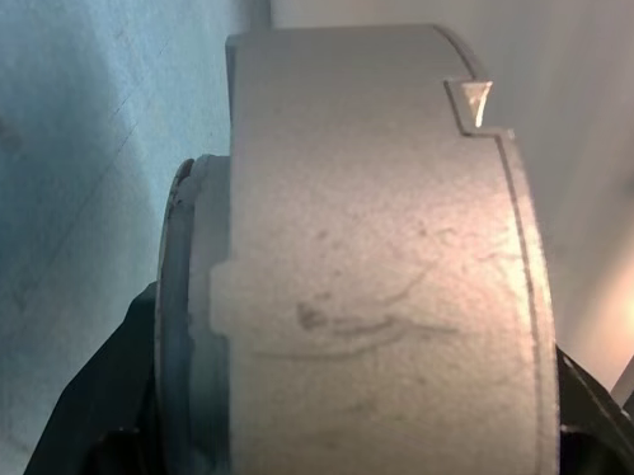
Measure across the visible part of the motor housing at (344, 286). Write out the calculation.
Actual size ~ 4.9 cm
Endpoints: (158, 293), (546, 280)
Apparent size = sqrt((546 - 158)**2 + (293 - 280)**2) = 388 px
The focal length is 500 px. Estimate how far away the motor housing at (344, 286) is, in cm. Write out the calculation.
Depth = focal length * actual size / apparent size = 500 * 4.9 / 388 = 6.3 cm
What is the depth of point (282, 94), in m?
0.07
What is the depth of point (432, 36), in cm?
7.4
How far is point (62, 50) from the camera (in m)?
0.12
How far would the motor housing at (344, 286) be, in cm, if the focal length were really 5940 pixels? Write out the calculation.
Depth = focal length * actual size / apparent size = 5940 * 4.9 / 388 = 75.0 cm
